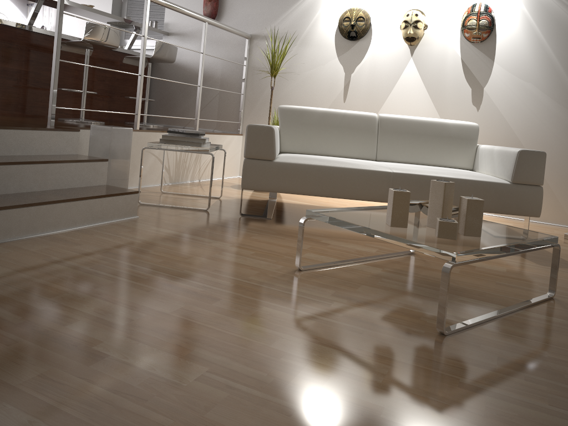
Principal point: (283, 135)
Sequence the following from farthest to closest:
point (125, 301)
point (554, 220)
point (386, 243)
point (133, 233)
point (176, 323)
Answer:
point (554, 220) → point (386, 243) → point (133, 233) → point (125, 301) → point (176, 323)

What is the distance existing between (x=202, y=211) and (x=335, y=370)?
199 centimetres

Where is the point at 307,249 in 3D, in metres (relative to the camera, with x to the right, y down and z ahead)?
(0.11, 0.55, 2.36)

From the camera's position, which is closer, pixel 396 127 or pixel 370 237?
pixel 370 237

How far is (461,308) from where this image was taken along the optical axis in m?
1.73

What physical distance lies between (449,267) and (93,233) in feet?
5.31

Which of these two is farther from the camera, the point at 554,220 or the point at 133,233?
the point at 554,220

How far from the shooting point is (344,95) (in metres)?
4.61

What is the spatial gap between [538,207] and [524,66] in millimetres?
1539

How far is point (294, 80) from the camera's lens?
4839mm

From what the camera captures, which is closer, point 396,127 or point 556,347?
point 556,347

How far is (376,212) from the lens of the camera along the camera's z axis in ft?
6.96

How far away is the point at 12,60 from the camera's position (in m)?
4.11

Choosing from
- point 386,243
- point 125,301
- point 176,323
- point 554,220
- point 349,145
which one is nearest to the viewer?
point 176,323

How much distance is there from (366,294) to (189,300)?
647 mm

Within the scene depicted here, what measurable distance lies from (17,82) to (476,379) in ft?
13.7

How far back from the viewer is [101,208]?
8.13 ft

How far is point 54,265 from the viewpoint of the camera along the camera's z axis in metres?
1.79

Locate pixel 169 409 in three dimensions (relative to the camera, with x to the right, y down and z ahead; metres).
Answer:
(-0.23, 0.55, 0.98)

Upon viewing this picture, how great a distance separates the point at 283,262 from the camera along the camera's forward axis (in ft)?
6.91

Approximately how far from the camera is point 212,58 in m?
5.29

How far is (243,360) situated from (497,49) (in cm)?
361

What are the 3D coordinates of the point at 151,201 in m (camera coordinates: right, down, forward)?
(-0.88, 0.44, 3.24)
